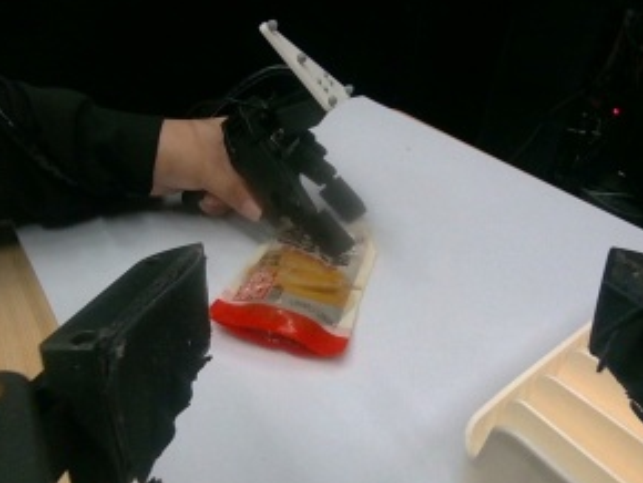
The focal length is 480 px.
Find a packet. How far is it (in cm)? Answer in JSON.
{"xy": [284, 306], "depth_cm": 31.5}
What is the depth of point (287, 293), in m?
0.326
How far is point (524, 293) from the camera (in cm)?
38.4
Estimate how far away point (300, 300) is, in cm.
32.2
